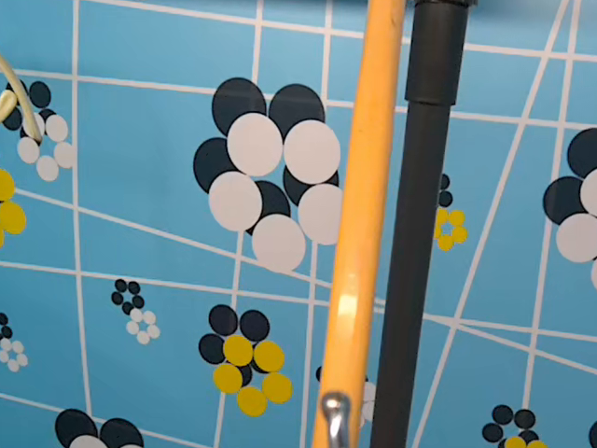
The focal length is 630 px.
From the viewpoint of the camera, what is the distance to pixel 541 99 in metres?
0.543

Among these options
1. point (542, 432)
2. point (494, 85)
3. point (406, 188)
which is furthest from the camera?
point (542, 432)

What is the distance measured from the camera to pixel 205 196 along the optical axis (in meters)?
0.641

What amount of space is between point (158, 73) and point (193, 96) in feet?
0.134

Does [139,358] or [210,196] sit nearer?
[210,196]

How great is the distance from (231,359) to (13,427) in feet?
1.007

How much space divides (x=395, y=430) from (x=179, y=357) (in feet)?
1.240

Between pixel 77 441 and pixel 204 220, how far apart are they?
31.4 cm

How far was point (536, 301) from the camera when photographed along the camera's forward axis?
57.4 cm

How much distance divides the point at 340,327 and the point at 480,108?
0.480 m

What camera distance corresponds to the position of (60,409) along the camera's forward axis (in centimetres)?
74.0

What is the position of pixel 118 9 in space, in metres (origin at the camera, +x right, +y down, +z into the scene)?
(-0.169, -0.189, 0.628)

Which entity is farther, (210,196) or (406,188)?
(210,196)

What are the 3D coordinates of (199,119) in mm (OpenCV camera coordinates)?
(-94, -93, 628)

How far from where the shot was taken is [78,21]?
2.103 feet

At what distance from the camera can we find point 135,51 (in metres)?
0.632

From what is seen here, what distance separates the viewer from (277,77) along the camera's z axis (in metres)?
0.601

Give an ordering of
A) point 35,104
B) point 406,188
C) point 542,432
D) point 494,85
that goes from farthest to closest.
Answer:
point 35,104, point 542,432, point 494,85, point 406,188

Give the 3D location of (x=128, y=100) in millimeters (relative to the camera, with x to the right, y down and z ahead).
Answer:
(-166, -112, 643)

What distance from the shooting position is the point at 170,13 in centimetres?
61.6

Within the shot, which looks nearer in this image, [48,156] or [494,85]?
[494,85]

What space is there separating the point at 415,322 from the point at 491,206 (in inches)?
10.15

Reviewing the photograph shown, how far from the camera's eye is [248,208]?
0.632 m
